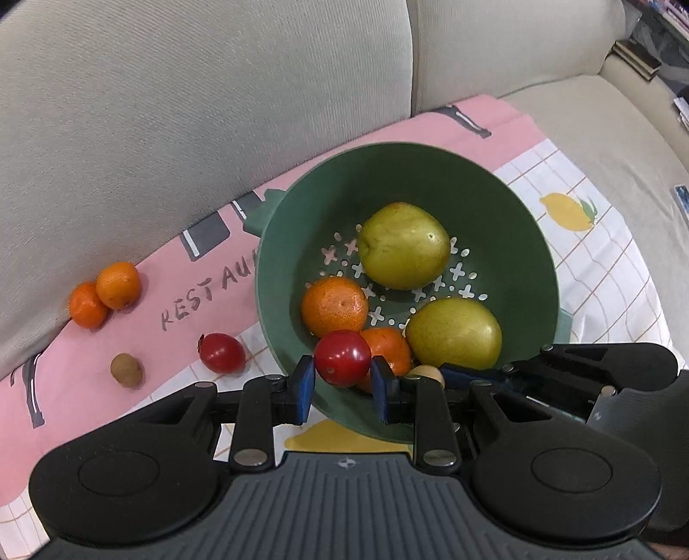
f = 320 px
Quick one: the surface at <239, 405> nearer the lens than the surface at <468, 92>? (Y/N) Y
What is the distance between the camera and the surface at <173, 503>? In cm, please. Just the number. 4.2
Give me the range from the camera to the surface at <384, 64>. In cm, please. Just the number. 26.9
What's farther from the viewpoint: the surface at <501, 298> or the surface at <559, 180>? surface at <559, 180>
